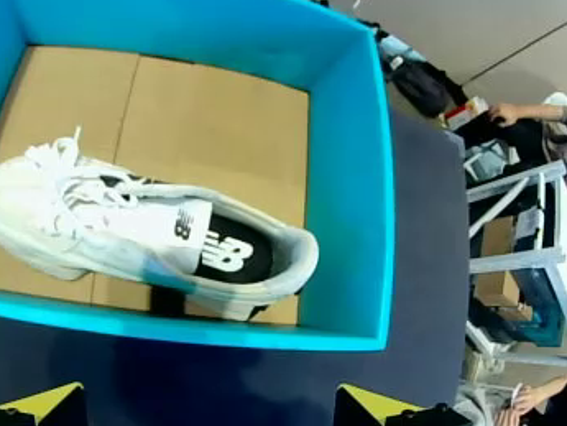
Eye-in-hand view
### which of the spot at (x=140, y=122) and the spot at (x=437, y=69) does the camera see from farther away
the spot at (x=437, y=69)

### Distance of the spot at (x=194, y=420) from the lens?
290 mm

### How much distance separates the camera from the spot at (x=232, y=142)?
370 mm

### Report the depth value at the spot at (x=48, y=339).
250 mm

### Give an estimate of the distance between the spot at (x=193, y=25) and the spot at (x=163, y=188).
197 mm

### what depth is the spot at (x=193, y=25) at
314 mm

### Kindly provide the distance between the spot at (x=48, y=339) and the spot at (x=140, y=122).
238 mm

